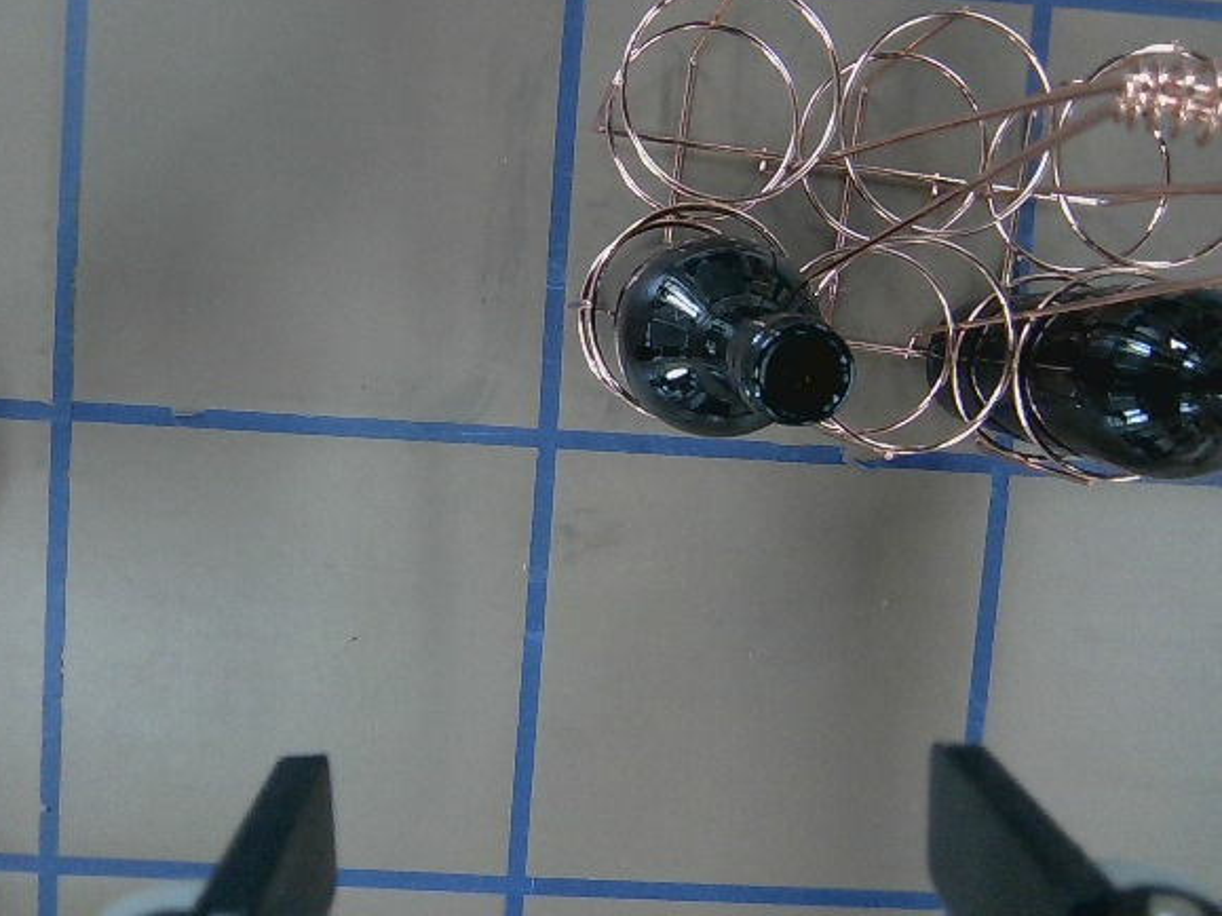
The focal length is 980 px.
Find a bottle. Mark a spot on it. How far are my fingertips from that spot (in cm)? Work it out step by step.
Where the fingertips would meet: pixel (624, 766), depth ≈ 16.0 cm
Bottle: pixel (731, 355), depth ≈ 26.9 cm
Ahead = object depth - fingertip depth = 26.9 - 16.0 = 10.9 cm
Right of the fingertips ≈ 3.7 cm
Down from the fingertips ≈ -7.4 cm
Distance = sqrt(ahead^2 + right^2 + down^2) = sqrt(10.9^2 + 3.7^2 + (-7.4)^2) = 13.7 cm
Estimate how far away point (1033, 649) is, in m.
0.51
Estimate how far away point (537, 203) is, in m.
0.48
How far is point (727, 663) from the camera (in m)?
0.51
